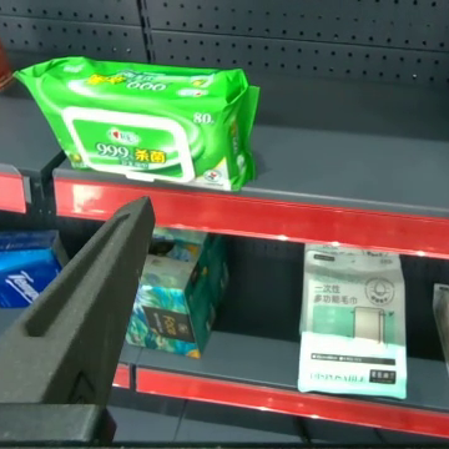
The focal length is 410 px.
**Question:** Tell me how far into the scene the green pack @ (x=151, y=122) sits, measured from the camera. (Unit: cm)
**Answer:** 32.4 centimetres

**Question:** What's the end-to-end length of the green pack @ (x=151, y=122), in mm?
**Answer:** 171 millimetres

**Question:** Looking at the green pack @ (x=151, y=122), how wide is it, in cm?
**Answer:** 10.1 centimetres

